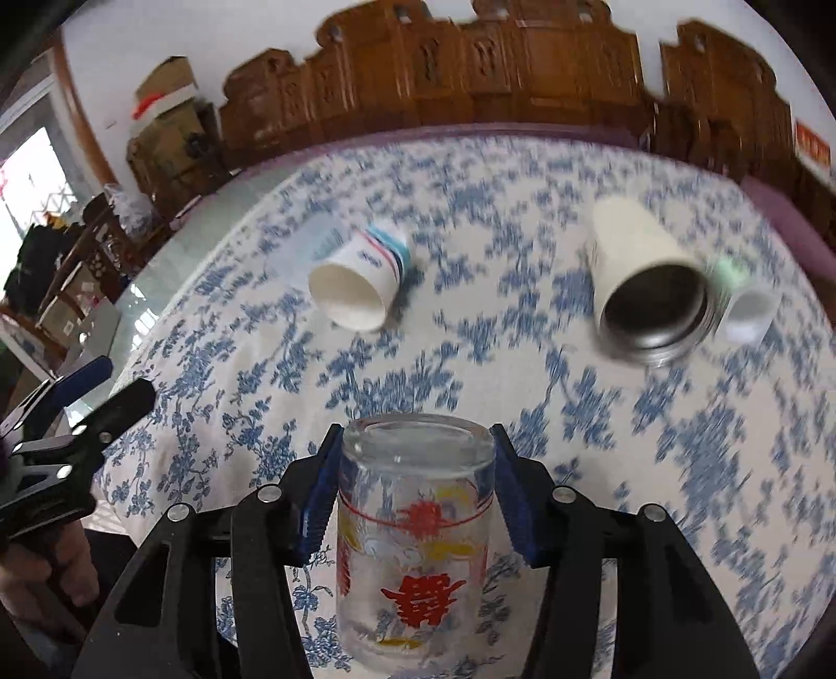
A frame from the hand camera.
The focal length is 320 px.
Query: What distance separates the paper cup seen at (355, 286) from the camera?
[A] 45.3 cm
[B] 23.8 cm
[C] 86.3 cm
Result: [B]
